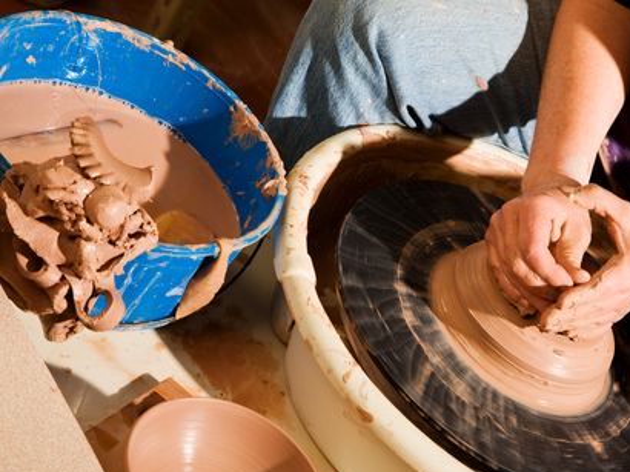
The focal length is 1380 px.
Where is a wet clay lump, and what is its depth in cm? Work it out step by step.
Pixel: (517, 342)
Endpoints: (431, 275), (598, 405)
Apparent size = sqrt((598 - 431)^2 + (405 - 275)^2) = 212 px
True size: about 16.4 cm
Distance from the camera = focal length * true size / apparent size = 1380 * 16.4 / 212 = 106.8 cm
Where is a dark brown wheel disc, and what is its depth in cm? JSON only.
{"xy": [446, 382], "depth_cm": 105.0}
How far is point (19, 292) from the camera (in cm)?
92.6
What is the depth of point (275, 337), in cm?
118.0
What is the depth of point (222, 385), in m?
1.118
